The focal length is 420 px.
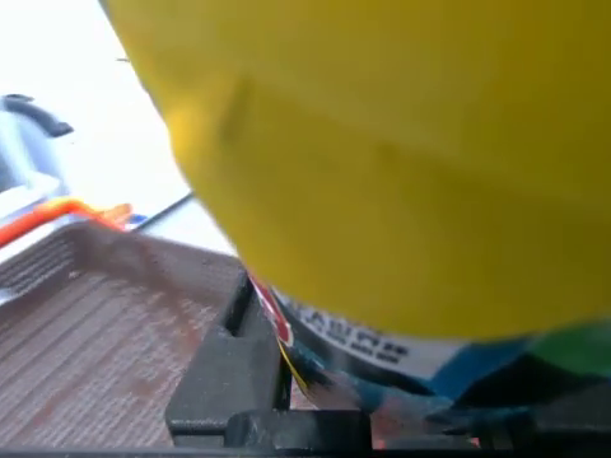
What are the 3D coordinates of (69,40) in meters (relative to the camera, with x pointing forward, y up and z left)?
(2.026, 0.867, 1.075)

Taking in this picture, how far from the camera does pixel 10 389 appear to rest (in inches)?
20.74

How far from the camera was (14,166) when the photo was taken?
63.95 inches

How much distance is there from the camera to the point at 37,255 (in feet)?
2.066

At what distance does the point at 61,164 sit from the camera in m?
1.745

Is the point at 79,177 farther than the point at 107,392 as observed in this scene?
Yes

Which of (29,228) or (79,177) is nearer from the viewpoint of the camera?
(29,228)

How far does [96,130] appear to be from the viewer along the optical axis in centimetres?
179.3

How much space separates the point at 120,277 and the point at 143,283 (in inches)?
1.58

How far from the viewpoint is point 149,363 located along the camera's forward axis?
0.541 m

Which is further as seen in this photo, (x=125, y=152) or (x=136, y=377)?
(x=125, y=152)

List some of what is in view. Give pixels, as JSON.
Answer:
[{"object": "brown mesh cart basket", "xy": [71, 332]}, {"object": "yellow lid", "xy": [442, 152]}]

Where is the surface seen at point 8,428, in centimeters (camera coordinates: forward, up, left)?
(49.0, -22.1, 32.7)

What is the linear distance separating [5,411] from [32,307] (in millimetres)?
157

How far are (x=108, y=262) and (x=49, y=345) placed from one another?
151 mm

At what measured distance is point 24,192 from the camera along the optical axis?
1.612 metres

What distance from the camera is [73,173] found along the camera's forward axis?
1783 millimetres

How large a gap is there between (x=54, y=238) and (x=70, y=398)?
0.805 ft
